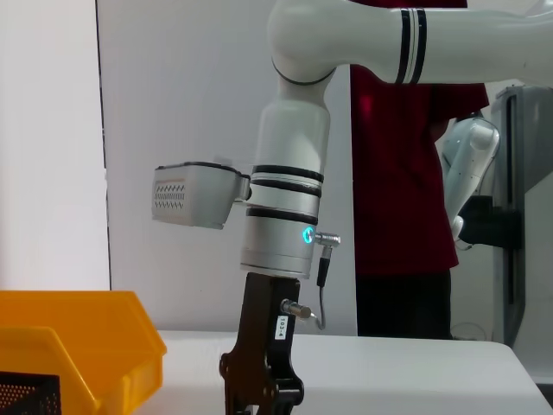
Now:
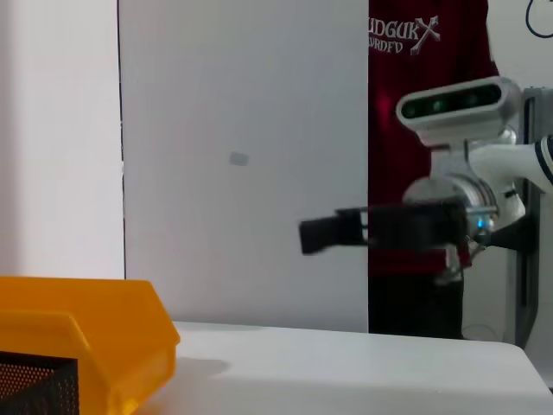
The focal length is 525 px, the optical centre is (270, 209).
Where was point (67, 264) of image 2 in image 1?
[50, 275]
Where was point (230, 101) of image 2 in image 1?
[213, 106]
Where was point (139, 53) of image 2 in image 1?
[119, 59]
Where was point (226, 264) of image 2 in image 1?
[213, 270]
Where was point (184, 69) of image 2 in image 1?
[166, 74]
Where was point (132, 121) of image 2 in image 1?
[114, 128]
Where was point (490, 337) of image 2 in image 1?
[479, 335]
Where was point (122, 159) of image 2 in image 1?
[104, 166]
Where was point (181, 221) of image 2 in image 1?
[167, 228]
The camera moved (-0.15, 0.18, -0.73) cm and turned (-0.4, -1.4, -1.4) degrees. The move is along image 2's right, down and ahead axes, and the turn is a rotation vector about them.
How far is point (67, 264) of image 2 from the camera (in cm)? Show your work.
In image 1: (50, 275)
Lens distortion: small
Corrected for the turn = (50, 275) rotated by (0.4, 1.4, 1.4) degrees = (64, 265)
Parallax in x = 64 - 67 = -3 px, too small to triangulate
Depth by eye ~ 72.4 cm
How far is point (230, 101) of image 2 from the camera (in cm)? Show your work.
In image 1: (213, 106)
Lens distortion: small
Corrected for the turn = (213, 106) rotated by (0.4, 1.4, 1.4) degrees = (228, 101)
Parallax in x = 228 - 230 = -2 px, too small to triangulate
Depth by eye ~ 83.7 cm
